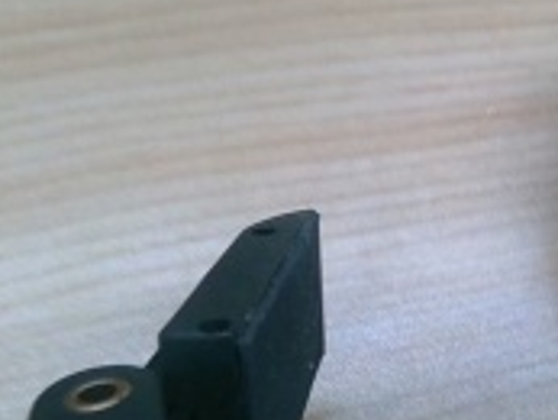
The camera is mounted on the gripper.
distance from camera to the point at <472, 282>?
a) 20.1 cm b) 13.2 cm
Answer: b)
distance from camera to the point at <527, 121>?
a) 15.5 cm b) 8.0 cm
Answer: a)
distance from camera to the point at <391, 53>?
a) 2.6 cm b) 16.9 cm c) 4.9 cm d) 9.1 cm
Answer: b)
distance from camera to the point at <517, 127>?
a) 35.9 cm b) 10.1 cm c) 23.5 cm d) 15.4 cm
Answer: d)
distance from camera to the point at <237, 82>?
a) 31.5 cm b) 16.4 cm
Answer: b)
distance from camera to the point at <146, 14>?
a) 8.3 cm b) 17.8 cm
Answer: b)
